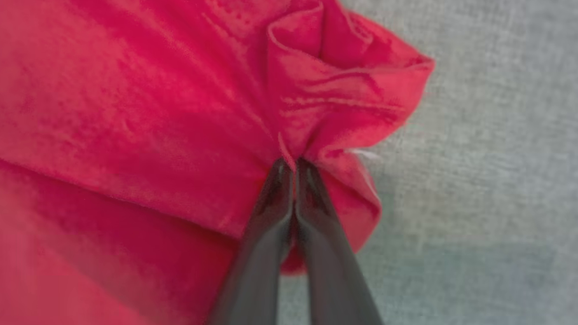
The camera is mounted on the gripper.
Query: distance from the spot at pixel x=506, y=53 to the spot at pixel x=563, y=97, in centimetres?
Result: 2.2cm.
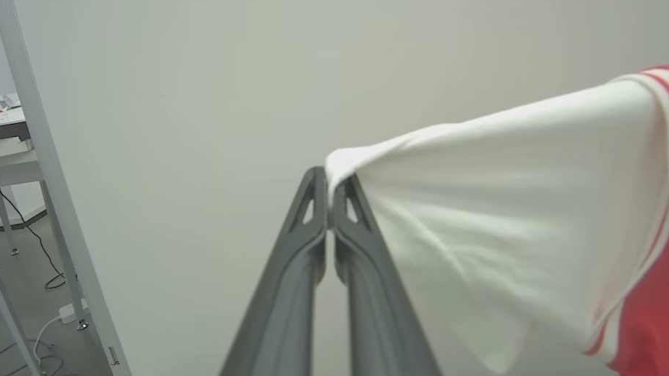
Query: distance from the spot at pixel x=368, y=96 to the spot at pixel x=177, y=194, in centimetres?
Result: 27.7cm.
